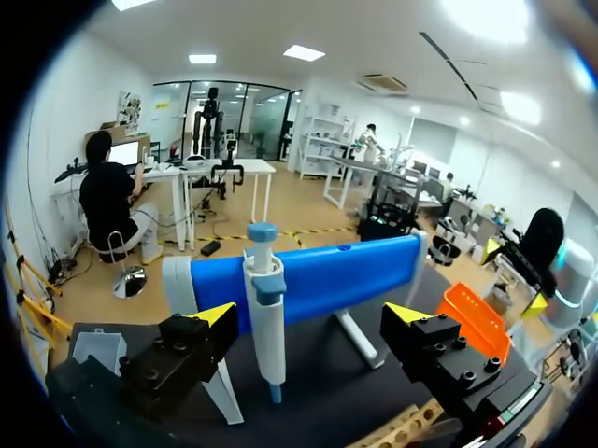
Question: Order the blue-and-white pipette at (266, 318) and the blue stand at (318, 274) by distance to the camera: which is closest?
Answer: The blue-and-white pipette.

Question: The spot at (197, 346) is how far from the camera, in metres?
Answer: About 0.064 m.

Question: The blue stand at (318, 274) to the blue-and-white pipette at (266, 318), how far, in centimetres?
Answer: About 6.4 cm.

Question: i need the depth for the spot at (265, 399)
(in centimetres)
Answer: About 23.5 cm.

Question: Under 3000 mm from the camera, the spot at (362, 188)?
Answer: Nope.

